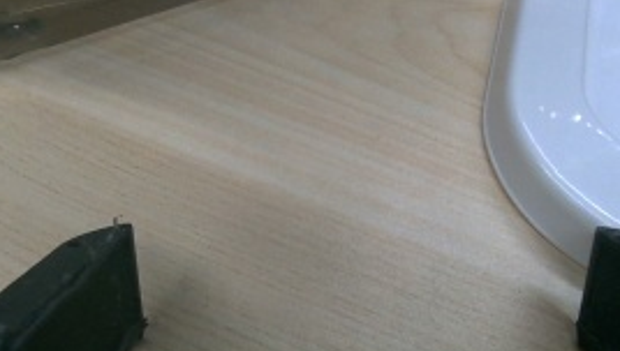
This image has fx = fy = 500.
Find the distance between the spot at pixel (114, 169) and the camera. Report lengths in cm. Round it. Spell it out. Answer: Twelve centimetres.
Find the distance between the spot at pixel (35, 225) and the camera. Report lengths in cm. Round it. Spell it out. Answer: Eleven centimetres.
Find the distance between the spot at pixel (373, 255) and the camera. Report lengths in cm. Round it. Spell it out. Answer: Eleven centimetres.
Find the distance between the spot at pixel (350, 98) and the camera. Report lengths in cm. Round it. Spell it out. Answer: Thirteen centimetres.
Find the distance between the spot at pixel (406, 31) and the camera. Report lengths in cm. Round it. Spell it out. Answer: Fourteen centimetres.
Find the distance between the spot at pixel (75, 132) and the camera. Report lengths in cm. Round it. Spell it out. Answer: Twelve centimetres.
